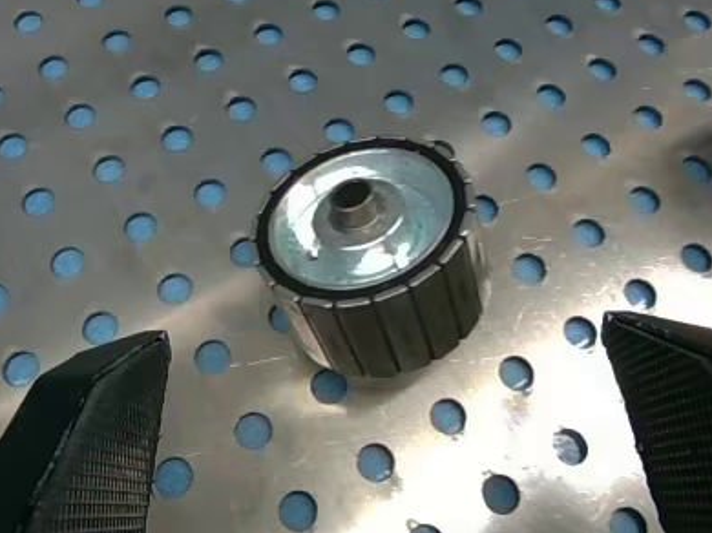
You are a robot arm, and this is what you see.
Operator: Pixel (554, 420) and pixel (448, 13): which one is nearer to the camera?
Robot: pixel (554, 420)
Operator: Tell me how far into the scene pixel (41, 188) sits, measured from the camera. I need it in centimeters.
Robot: about 14.7 centimetres
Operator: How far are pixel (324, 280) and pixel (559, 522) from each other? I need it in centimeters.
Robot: about 6.0 centimetres
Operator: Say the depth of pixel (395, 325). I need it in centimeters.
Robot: about 11.5 centimetres
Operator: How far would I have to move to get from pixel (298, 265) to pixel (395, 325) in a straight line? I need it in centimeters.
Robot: about 1.8 centimetres
